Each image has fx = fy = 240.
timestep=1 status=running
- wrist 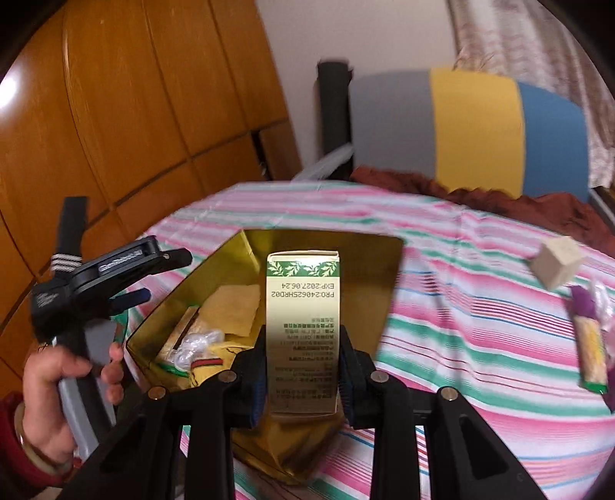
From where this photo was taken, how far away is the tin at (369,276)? about 11.9 inches
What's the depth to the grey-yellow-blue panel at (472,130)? about 23.3 inches
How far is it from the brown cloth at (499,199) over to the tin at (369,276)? about 13.5 inches
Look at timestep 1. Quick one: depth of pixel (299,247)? about 14.3 inches
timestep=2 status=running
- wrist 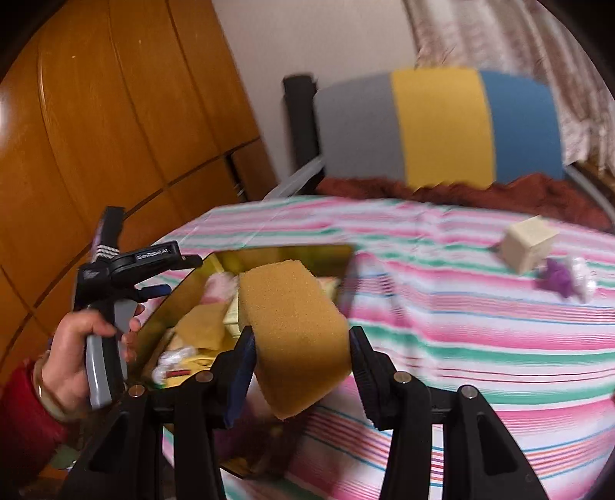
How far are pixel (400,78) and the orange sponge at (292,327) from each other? about 40.7 inches
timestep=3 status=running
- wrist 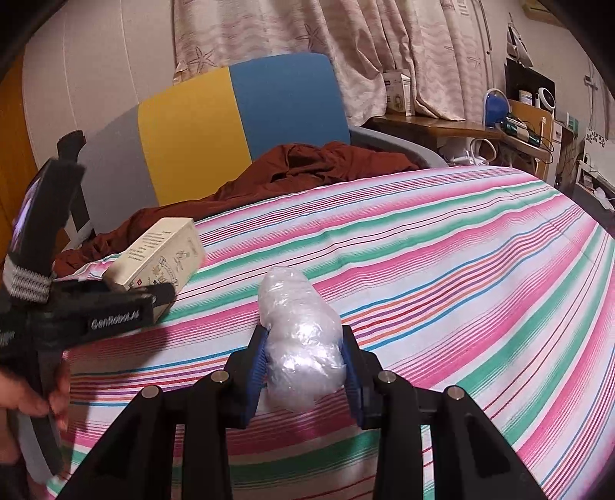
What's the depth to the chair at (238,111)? about 26.0 inches
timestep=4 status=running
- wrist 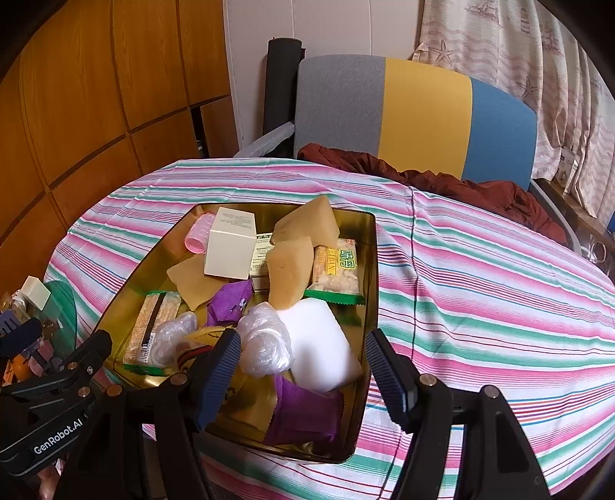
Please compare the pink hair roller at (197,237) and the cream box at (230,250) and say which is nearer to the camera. the cream box
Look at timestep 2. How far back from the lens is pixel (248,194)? about 50.5 inches
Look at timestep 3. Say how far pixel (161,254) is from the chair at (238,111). about 28.3 inches
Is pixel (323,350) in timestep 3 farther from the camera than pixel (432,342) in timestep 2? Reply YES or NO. NO
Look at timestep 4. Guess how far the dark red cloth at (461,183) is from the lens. about 16.7 inches
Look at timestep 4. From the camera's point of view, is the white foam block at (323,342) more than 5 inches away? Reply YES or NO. YES
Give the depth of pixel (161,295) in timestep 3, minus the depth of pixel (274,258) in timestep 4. -2.4 inches
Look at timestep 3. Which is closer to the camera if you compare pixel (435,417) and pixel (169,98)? pixel (435,417)
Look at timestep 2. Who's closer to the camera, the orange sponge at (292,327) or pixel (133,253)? the orange sponge at (292,327)
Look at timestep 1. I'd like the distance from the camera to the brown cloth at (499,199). about 13.1 inches
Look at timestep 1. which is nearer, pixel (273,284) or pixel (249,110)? pixel (273,284)
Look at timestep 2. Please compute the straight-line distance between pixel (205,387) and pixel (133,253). about 7.9 inches
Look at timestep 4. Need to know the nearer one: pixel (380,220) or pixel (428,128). pixel (380,220)
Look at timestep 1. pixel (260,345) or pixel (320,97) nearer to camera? pixel (260,345)
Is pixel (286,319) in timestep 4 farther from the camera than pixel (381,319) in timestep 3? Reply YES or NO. YES
